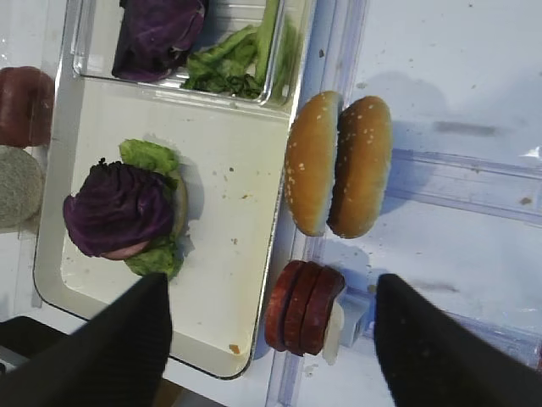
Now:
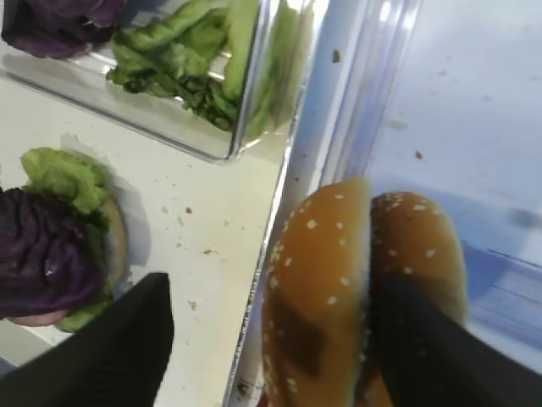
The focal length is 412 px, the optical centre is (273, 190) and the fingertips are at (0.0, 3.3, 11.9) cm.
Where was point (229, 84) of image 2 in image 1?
[258, 73]
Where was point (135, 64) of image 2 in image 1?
[202, 70]
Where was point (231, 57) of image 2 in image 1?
[259, 58]
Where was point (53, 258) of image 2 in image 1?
[143, 197]
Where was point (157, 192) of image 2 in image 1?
[209, 161]
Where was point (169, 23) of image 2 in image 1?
[222, 45]
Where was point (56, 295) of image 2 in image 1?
[142, 227]
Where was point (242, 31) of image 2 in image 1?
[265, 41]
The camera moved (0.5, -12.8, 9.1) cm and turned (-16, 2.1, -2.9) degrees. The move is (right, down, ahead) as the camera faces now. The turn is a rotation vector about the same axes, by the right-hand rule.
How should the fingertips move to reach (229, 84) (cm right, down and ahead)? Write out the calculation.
Match in image 1: (258, 73)
Lens distortion: small
Without the rotation = (258, 73) rotated by (16, -2.1, 2.9) degrees = (250, -67)
Parallax in y = -67 − 84 = -151 px
Pixels from centre = -67 − 190 = -257 px
Depth = (focal length × move down − pixels from centre × move ahead) / parallax = (412 × (-12.8) − (-257) × 9.1) / (-151) = (-5273.6 − (-2338.7)) / (-151) = -2934.9 / (-151) = 19.4 cm
Right of the camera = (x − centre x) × depth / focal length = (229 − 273) × 19.4 / 412 = -2.1 cm
Down from the camera = (y − centre y) × depth / focal length = (84 − 190) × 19.4 / 412 = -5.0 cm
Offset = (right, down, depth) − fingertips = (-2.1, -5.0, 19.4) − (0.0, 3.3, 11.9) = (-2.1, -8.3, 7.5) cm
Between the fingers? no
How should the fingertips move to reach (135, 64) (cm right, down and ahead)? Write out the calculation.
Match in image 1: (202, 70)
Lens distortion: small
Without the rotation = (202, 70) rotated by (16, -2.1, 2.9) degrees = (186, -76)
Parallax in y = -76 − 64 = -140 px
Pixels from centre = -76 − 190 = -266 px
Depth = (focal length × move down − pixels from centre × move ahead) / parallax = (412 × (-12.8) − (-266) × 9.1) / (-140) = (-5273.6 − (-2420.6)) / (-140) = -2853 / (-140) = 20.4 cm
Right of the camera = (x − centre x) × depth / focal length = (135 − 273) × 20.4 / 412 = -6.8 cm
Down from the camera = (y − centre y) × depth / focal length = (64 − 190) × 20.4 / 412 = -6.2 cm
Offset = (right, down, depth) − fingertips = (-6.8, -6.2, 20.4) − (0.0, 3.3, 11.9) = (-6.8, -9.5, 8.5) cm
Between the fingers? no
